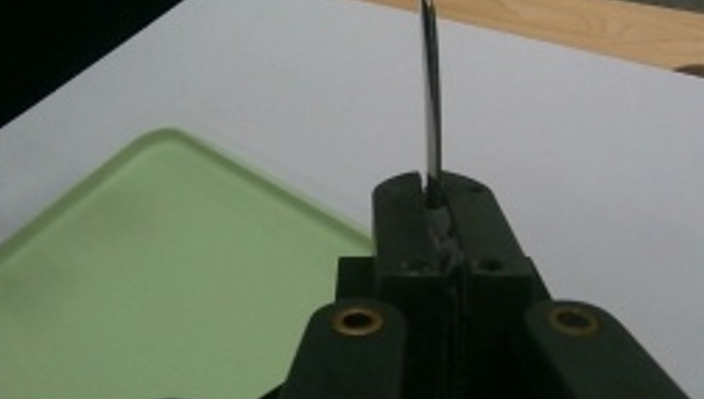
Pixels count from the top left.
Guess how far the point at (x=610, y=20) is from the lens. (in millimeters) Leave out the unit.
496
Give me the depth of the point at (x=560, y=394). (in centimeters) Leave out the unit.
6.1
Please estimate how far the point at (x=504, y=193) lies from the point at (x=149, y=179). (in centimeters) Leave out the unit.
28.1
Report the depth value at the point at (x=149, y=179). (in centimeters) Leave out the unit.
49.2
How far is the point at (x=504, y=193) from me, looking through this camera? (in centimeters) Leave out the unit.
38.0
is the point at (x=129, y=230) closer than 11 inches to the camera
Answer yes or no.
no
